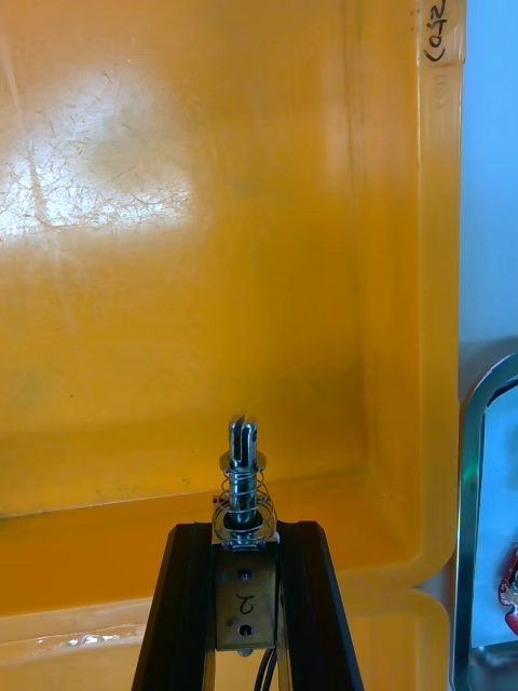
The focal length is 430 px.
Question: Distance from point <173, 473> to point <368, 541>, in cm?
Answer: 11.3 centimetres

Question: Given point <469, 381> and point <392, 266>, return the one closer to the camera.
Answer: Point <392, 266>

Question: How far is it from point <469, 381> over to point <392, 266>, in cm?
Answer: 10.6 centimetres

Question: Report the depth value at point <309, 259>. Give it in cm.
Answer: 21.7 centimetres

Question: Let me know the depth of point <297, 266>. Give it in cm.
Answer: 21.8 centimetres

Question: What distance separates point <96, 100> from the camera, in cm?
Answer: 19.2 centimetres

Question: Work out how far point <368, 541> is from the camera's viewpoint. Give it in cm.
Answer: 20.7 centimetres

